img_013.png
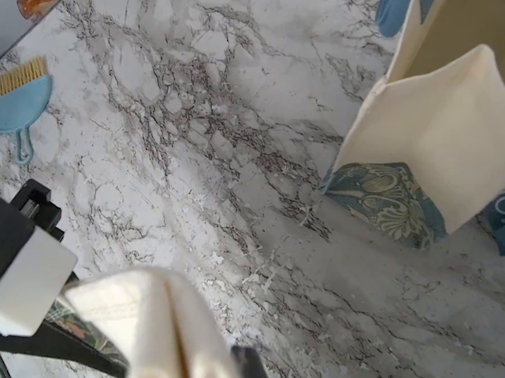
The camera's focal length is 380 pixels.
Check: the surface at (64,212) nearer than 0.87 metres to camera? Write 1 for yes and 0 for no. 1
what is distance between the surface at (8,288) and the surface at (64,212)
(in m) 0.385 metres.
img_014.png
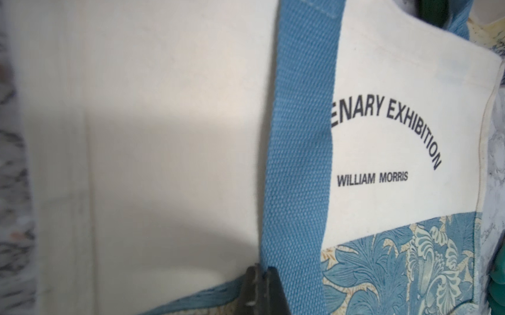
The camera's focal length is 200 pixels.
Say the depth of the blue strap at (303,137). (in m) 0.096 metres.
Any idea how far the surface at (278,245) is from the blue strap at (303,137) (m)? 0.052 metres.
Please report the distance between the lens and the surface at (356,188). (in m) 0.121 metres.
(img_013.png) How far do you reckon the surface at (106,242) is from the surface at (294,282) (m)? 0.233 metres.
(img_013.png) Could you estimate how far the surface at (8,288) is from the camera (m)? 0.131 metres.
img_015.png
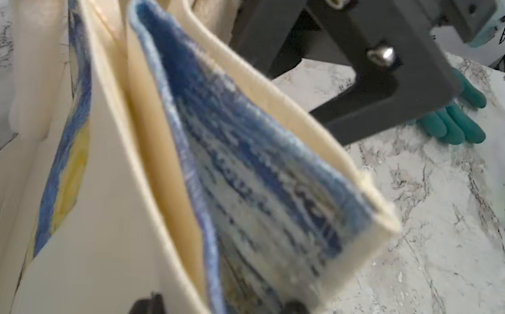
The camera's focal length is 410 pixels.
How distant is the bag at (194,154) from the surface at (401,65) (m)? 0.057 metres.
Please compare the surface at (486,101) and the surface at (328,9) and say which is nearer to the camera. The surface at (328,9).
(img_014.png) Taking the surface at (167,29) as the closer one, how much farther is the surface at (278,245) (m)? 0.029 metres.
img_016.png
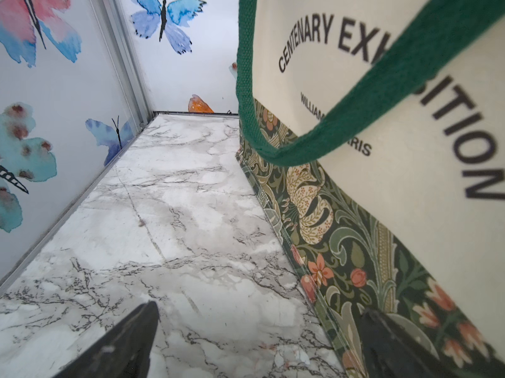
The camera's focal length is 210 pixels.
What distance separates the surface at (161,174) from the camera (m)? 0.312 metres.
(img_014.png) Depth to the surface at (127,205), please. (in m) 0.072 metres.
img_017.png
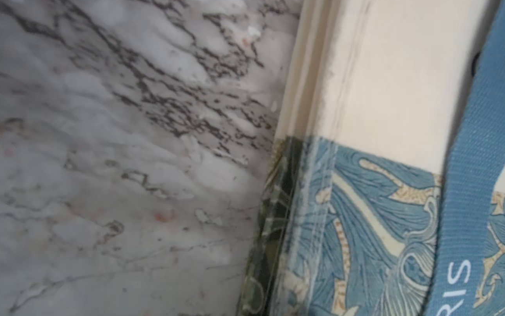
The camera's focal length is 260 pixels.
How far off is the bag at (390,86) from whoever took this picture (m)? 0.092 metres.
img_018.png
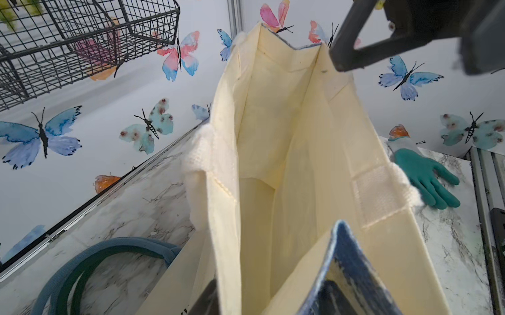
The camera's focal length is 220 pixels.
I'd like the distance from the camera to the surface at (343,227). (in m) 0.083 metres.
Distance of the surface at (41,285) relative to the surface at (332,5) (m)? 0.793 metres.
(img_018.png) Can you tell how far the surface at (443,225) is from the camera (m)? 0.420 metres.
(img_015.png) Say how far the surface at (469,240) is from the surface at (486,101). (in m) 0.208 metres.
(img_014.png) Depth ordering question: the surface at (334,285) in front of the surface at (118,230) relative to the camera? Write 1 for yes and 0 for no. 0
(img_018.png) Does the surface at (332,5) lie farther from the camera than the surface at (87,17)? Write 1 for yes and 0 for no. 1
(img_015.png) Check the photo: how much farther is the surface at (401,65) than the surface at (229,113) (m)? 0.022 metres.
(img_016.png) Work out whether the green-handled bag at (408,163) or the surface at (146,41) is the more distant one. The surface at (146,41).
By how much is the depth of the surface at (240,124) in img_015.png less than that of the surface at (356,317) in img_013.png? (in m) 0.328 metres.
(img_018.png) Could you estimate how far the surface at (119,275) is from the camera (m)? 0.394 metres.
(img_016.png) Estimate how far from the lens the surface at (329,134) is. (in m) 0.108 metres.
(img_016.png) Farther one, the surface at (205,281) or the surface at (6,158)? The surface at (6,158).
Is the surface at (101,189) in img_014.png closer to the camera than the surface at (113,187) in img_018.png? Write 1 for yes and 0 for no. 1
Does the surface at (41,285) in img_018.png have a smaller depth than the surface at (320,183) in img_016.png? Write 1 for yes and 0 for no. 0
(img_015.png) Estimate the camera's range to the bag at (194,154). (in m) 0.092 metres.
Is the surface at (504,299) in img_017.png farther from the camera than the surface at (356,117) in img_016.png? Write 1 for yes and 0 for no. 1
